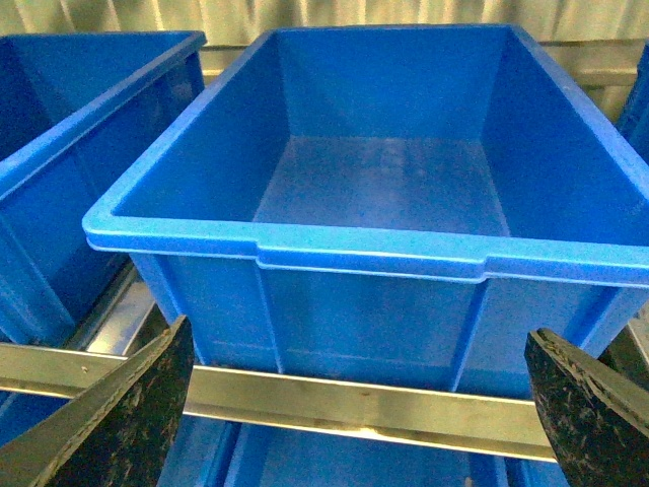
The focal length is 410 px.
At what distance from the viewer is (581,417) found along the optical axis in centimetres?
8.0

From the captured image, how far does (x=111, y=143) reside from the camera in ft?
1.348

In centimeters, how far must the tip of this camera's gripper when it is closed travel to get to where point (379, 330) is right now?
17.5

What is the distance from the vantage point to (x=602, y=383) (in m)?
0.075

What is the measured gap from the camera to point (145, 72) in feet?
1.477

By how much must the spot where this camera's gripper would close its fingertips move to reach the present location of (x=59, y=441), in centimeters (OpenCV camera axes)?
(-4.9, 0.7, -3.8)

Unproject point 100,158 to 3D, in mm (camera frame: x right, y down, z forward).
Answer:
(-221, -89, 396)

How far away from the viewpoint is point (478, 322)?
0.791ft

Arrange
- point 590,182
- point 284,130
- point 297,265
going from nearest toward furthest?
point 297,265 < point 590,182 < point 284,130

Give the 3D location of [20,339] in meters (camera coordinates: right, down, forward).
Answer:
(-0.266, 0.079, 0.350)

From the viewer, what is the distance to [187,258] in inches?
9.59

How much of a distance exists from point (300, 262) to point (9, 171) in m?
0.239

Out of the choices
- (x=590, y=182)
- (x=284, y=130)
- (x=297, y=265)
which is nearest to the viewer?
(x=297, y=265)

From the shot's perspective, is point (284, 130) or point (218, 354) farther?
point (284, 130)

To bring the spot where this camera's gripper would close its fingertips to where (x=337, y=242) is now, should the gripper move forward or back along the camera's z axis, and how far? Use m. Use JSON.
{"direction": "forward", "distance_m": 0.107}

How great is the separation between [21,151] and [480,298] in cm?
35.1

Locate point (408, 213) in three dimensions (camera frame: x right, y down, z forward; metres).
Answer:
(0.107, -0.045, 0.517)

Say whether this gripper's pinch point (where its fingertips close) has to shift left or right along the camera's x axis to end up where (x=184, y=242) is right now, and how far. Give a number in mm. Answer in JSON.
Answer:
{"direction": "left", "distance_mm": 86}

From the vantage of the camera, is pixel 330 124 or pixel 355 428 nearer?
pixel 355 428

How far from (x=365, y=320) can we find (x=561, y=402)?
0.182m

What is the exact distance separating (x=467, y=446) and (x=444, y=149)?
0.450 m

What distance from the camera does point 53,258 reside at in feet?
1.165

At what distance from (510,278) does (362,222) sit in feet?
0.988

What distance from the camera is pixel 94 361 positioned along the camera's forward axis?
12.93 inches

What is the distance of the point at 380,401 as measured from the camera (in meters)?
0.302

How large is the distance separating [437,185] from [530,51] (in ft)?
0.618
